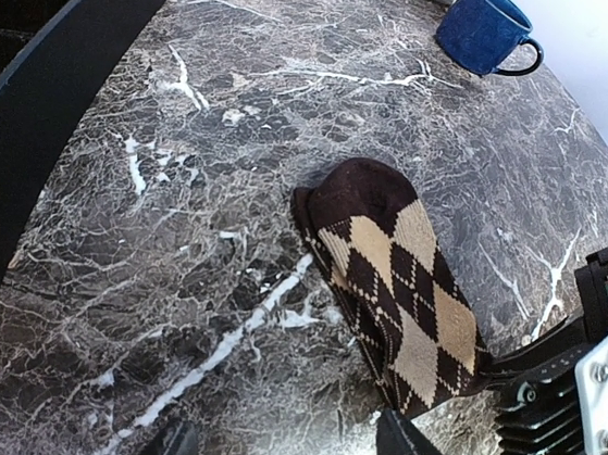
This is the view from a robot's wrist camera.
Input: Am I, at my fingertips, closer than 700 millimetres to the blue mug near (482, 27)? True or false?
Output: True.
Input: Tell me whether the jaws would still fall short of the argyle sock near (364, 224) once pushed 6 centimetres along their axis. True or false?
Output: True.
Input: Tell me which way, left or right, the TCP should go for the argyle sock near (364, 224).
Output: right
